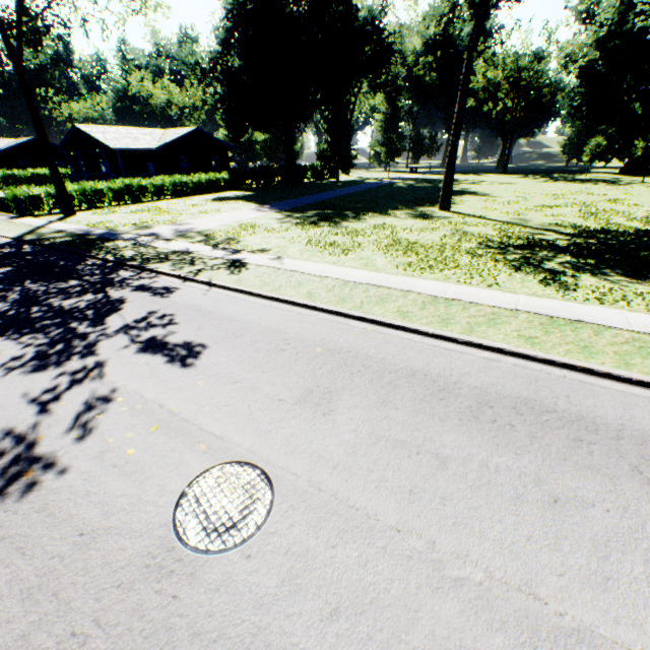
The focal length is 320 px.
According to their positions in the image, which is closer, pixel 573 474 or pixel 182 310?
pixel 573 474

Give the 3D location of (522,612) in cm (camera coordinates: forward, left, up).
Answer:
(286, -174, -253)

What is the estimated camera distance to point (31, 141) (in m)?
50.7

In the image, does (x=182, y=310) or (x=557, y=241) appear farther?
(x=557, y=241)

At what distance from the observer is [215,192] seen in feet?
121

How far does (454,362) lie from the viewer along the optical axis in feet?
20.7

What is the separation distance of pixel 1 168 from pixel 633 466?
74116 mm

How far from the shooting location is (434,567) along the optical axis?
125 inches

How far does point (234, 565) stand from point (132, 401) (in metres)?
3.37

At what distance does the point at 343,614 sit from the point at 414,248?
502 inches

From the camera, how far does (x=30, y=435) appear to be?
15.8 feet

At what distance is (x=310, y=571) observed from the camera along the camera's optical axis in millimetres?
3172

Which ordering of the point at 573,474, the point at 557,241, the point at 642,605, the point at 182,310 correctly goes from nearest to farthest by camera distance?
the point at 642,605 < the point at 573,474 < the point at 182,310 < the point at 557,241

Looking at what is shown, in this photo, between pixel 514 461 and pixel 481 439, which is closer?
pixel 514 461

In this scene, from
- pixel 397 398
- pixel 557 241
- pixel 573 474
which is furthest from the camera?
pixel 557 241

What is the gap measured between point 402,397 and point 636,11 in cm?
6352

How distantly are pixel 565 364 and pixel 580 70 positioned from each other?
236ft

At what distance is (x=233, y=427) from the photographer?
488 centimetres

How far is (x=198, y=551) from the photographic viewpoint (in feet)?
11.0

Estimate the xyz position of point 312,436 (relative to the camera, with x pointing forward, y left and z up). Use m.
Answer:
(4.69, 0.18, -1.61)

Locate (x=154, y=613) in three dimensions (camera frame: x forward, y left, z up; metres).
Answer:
(2.90, 1.52, -2.58)

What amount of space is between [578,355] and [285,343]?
18.9 ft

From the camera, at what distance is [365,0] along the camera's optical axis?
115 ft
